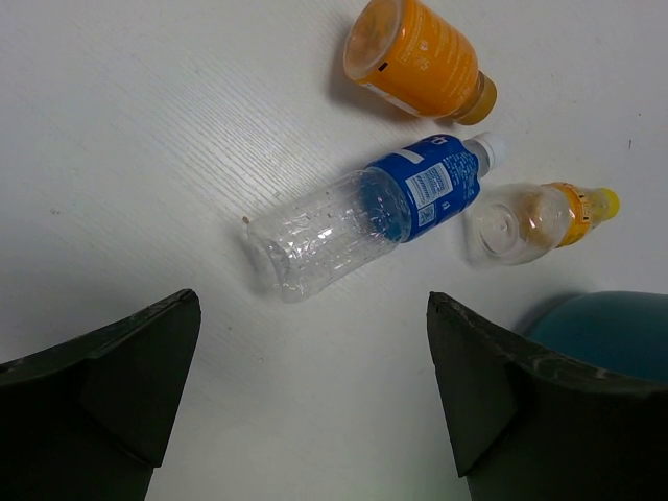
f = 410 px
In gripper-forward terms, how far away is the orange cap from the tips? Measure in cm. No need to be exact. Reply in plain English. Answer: The gripper's remaining advance to be level with the orange cap is 20cm.
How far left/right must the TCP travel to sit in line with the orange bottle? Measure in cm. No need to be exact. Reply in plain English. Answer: The lateral shift required before the jaws line up with the orange bottle is 6cm to the right.
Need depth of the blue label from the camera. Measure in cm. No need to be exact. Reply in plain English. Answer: The blue label has a depth from the camera of 27cm.
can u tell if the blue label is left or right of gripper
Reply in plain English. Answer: Horizontally, the blue label is offset from the gripper to the right.
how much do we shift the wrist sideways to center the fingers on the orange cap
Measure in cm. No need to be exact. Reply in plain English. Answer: Measured left/right from the fingertips, the orange cap sits 12cm to the right.
